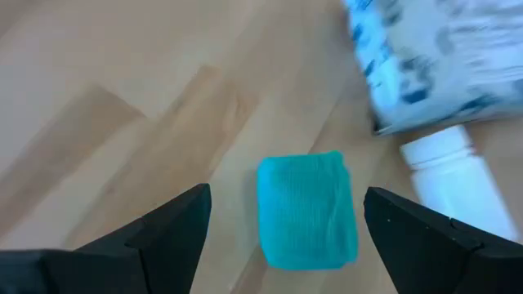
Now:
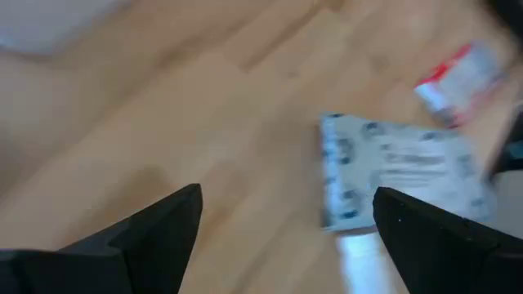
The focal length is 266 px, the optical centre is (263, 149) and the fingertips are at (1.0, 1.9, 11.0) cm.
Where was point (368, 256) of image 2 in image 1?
[457, 159]
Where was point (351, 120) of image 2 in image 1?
out of view
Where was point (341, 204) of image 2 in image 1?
[401, 79]
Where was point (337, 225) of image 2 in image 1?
[397, 122]
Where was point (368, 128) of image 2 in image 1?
out of view
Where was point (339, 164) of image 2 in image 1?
[383, 27]
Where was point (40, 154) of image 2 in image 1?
out of view
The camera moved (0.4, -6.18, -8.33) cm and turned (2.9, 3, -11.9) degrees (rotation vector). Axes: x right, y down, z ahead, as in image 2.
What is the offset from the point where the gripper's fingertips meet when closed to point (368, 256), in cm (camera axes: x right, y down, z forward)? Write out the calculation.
Same point in image 1: (457, 159)
Lens distortion: small
Corrected for the turn = (457, 159) rotated by (-2.9, -3, 11.9) degrees = (430, 209)
Parallax in x = 430 - 368 = 62 px
Pixels from centre = 430 - 263 = 167 px
Depth = (focal length * move right - pixels from centre * move ahead) / parallax = (266 * 0.4 - 167 * (-8.33)) / 62 = (106.4 - (-1391.11)) / 62 = 1497.51 / 62 = 24.2 cm
Right of the camera: about 9.7 cm
Down from the camera: about 9.8 cm
Offset = (right, down, depth) - fingertips = (9.7, 9.8, 24.2) - (1.0, 1.9, 11.0) = (8.7, 7.9, 13.2) cm
Between the fingers? no
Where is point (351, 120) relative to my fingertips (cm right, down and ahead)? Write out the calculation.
Same point in image 1: out of view, so can't triangulate
Depth: about 26.1 cm
Right of the camera = (x - centre x) * depth / focal length = (351 - 263) * 26.1 / 266 = 8.6 cm
Down from the camera = (y - centre y) * depth / focal length = (120 - 149) * 26.1 / 266 = -2.8 cm
Offset = (right, down, depth) - fingertips = (8.6, -2.8, 26.1) - (1.0, 1.9, 11.0) = (7.6, -4.7, 15.1) cm
Between the fingers? no
